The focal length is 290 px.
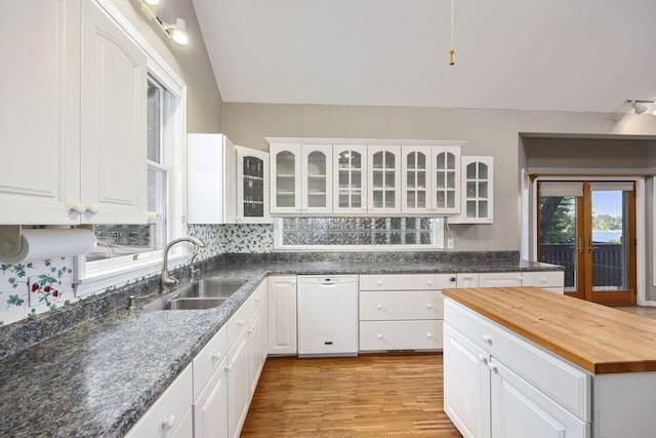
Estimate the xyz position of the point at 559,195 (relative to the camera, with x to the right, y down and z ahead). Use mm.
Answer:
(3408, -348, 4215)

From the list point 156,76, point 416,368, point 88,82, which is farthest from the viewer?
point 416,368

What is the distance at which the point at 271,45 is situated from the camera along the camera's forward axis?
2826mm

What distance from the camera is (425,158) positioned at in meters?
3.09

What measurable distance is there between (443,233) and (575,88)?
7.19 feet

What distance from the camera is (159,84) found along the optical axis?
6.95ft

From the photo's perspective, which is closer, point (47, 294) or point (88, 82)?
point (88, 82)

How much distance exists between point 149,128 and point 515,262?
3.84 meters

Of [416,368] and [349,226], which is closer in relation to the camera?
[416,368]

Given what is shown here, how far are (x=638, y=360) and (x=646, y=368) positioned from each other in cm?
4

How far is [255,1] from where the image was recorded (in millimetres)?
2527

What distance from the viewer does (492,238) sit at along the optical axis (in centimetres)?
345

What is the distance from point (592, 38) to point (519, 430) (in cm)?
365

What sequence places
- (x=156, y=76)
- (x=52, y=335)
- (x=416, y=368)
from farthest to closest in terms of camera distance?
(x=416, y=368)
(x=156, y=76)
(x=52, y=335)

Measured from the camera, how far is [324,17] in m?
2.62

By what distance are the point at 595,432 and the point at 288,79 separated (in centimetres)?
336

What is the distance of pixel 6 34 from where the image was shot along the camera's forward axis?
2.24 ft

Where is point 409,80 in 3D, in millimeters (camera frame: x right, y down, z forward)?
(892, -1515, 3131)

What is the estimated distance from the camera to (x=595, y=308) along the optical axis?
1.44 meters

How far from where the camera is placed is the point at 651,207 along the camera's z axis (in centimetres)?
421

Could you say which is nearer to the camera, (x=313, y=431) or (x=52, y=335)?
(x=52, y=335)

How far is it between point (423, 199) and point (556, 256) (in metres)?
2.74

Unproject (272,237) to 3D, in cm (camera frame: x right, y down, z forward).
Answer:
(-65, 22, 333)
